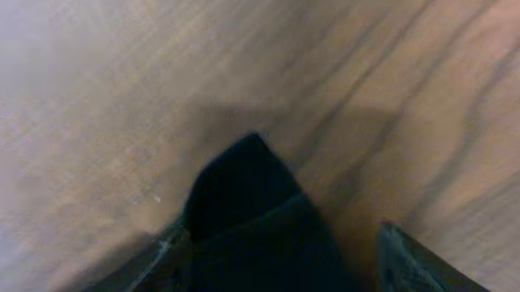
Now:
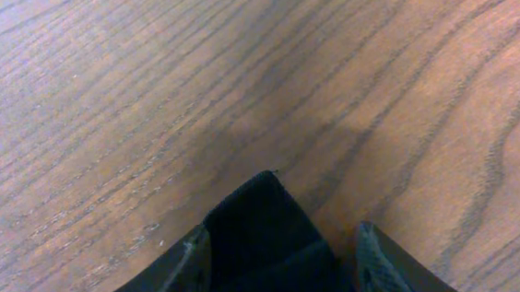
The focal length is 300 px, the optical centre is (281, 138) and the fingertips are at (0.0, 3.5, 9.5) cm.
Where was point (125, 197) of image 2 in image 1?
[126, 160]
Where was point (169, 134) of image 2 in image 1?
[165, 103]
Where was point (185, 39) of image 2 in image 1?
[181, 12]
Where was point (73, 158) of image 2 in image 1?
[78, 124]
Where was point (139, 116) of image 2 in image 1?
[138, 85]
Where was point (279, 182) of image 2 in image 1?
[265, 144]
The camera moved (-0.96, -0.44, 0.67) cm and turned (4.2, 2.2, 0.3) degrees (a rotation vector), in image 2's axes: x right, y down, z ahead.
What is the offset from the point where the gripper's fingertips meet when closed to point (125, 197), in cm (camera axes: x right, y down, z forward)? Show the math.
Same point in image 1: (126, 160)
Lens distortion: small
Corrected for the turn = (126, 160) rotated by (-4.2, -2.2, -0.3) degrees = (110, 184)
Parallax in x = 110 - 125 = -15 px
Pixels from centre = 110 - 281 = -171 px
Depth = (focal length * move right - pixels from centre * move ahead) / parallax = (300 * (-0.96) - (-171) * 0.67) / (-15) = (-288 - (-114.57)) / (-15) = -173.43 / (-15) = 11.6 cm
Right of the camera = (x - centre x) * depth / focal length = (125 - 281) * 11.6 / 300 = -6.0 cm
Down from the camera = (y - centre y) * depth / focal length = (197 - 138) * 11.6 / 300 = 2.3 cm
Offset = (right, down, depth) - fingertips = (-6.0, 2.3, 11.6) - (0.0, 3.5, 9.5) = (-6.0, -1.2, 2.1) cm
Would closing now pinch that exact spot? no
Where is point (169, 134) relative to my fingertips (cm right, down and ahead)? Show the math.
Same point in image 1: (165, 103)
Lens distortion: small
Corrected for the turn = (165, 103) rotated by (-4.2, -2.2, -0.3) degrees = (152, 125)
Parallax in x = 152 - 169 = -17 px
Pixels from centre = 152 - 281 = -129 px
Depth = (focal length * move right - pixels from centre * move ahead) / parallax = (300 * (-0.96) - (-129) * 0.67) / (-17) = (-288 - (-86.43)) / (-17) = -201.57 / (-17) = 11.9 cm
Right of the camera = (x - centre x) * depth / focal length = (169 - 281) * 11.9 / 300 = -4.4 cm
Down from the camera = (y - centre y) * depth / focal length = (134 - 138) * 11.9 / 300 = -0.2 cm
Offset = (right, down, depth) - fingertips = (-4.4, -0.2, 11.9) - (0.0, 3.5, 9.5) = (-4.4, -3.7, 2.4) cm
Would closing now pinch that exact spot? no
